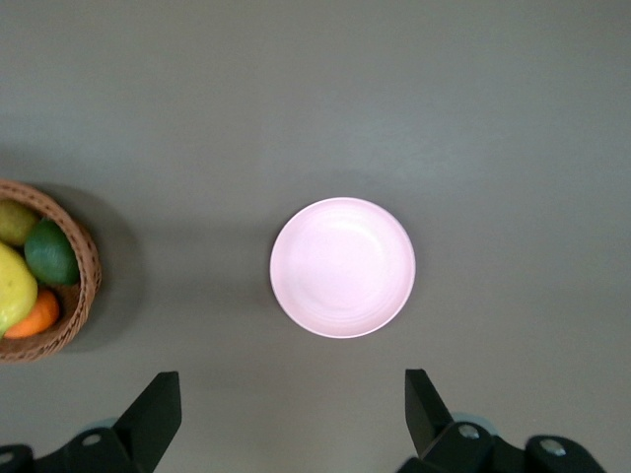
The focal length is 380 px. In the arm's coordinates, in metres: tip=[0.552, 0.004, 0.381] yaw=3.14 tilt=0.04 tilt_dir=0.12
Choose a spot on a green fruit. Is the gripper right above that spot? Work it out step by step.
Green fruit: at (51, 260)
Going straight down, the gripper lands at: (317, 248)
Gap right in the image ≈ -0.331 m
Gap up in the image ≈ -0.003 m
Image right, in the arm's axes = (cos(yaw), sin(yaw)) = (cos(3.14), sin(3.14)) = (-1.000, 0.002)
Image up, in the arm's axes = (-sin(yaw), cos(yaw)) = (-0.002, -1.000)
Move = gap right × image right + gap up × image up = -0.331 × (-1.000, 0.002) + (-0.003) × (-0.002, -1.000) = (0.331, 0.002) m
Goal = tip + move = (0.552, 0.004) + (0.331, 0.002) = (0.883, 0.006) m
Length of the move = √(0.331² + 0.002²) = 0.331 m
Lined up (within 0.02 m)? 0.331 ≥ 0.02, so no
